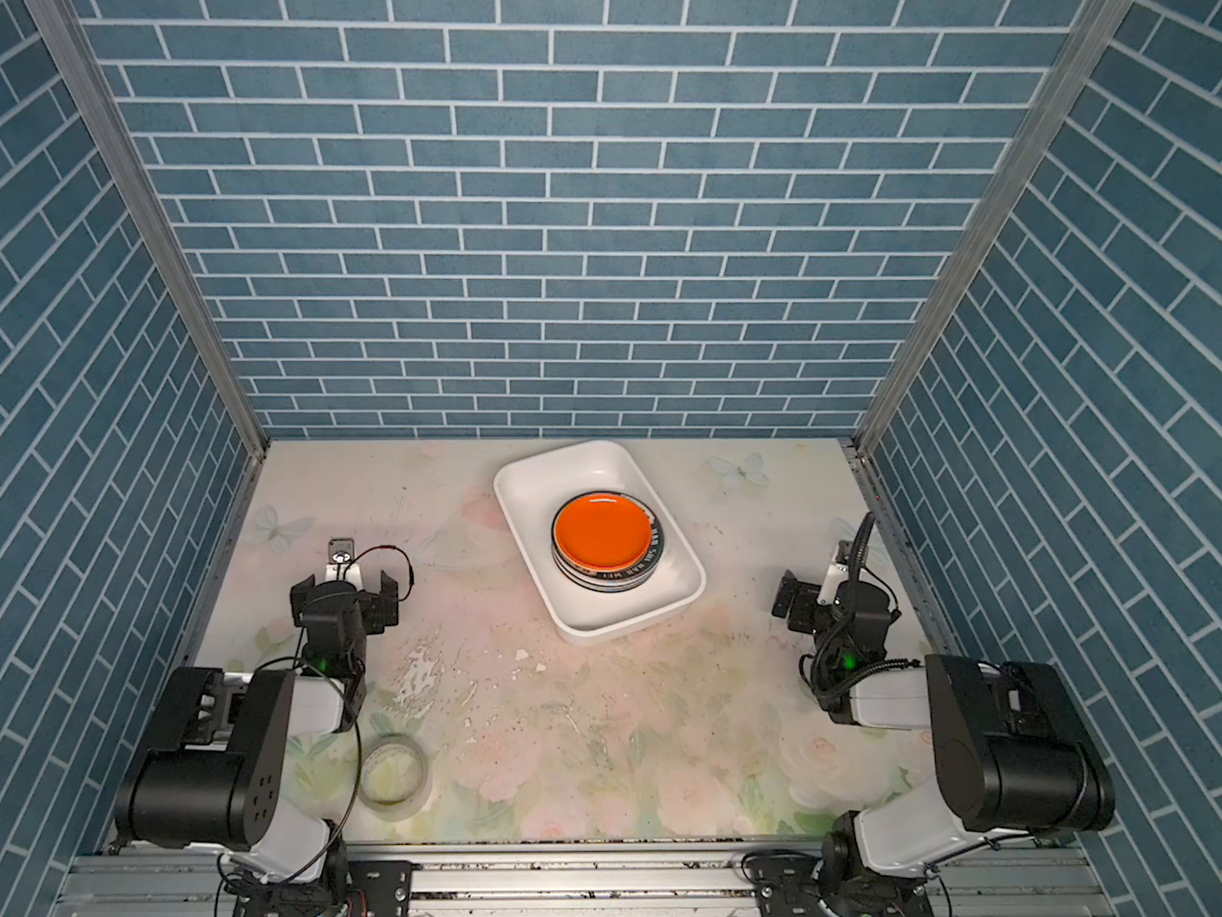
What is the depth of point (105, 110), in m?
0.816
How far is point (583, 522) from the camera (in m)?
1.055
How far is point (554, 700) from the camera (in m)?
0.913
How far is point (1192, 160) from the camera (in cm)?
65.2
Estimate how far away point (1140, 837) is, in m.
0.709
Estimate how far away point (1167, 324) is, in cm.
67.3
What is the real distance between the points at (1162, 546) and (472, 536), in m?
0.890
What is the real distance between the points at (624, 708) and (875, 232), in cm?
79.9
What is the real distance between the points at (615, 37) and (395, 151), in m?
0.317
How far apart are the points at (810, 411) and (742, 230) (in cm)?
43.2
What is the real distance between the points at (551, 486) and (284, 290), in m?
0.550
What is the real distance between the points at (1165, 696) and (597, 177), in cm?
90.6
